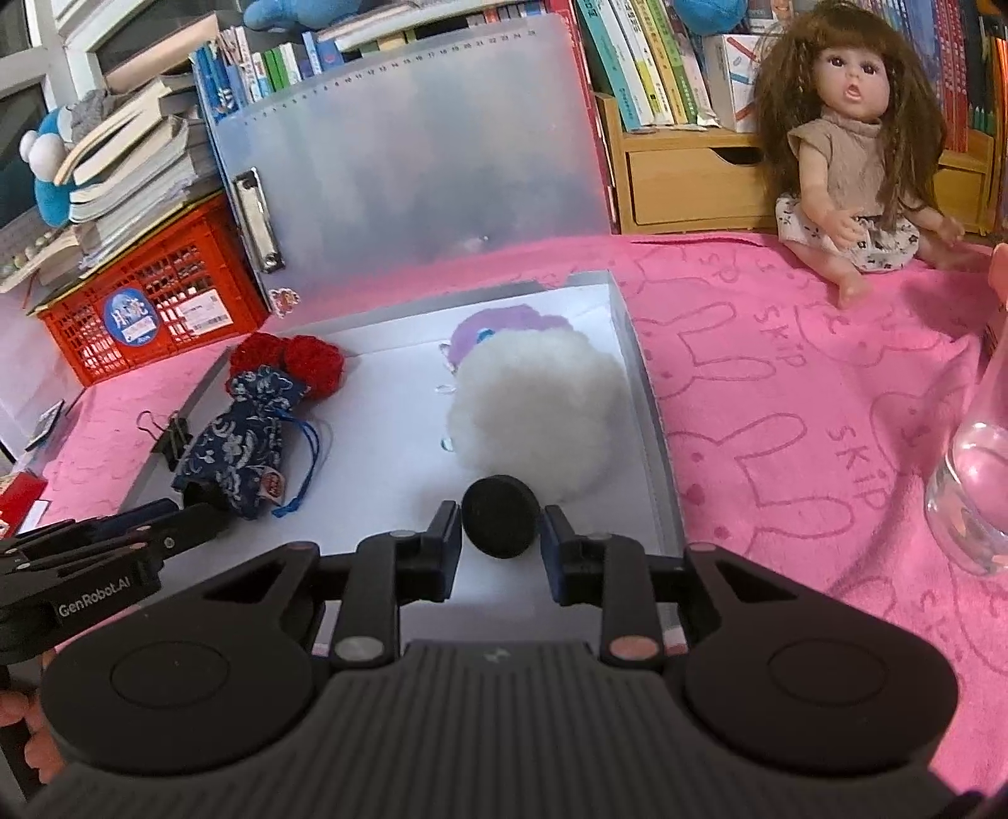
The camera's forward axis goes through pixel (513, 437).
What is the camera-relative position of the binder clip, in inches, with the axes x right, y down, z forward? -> (-8.6, 1.0, 10.2)
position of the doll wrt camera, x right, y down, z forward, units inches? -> (10.5, -8.6, 9.1)
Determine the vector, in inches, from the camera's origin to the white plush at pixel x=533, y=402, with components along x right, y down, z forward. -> (0.5, 0.0, 7.4)
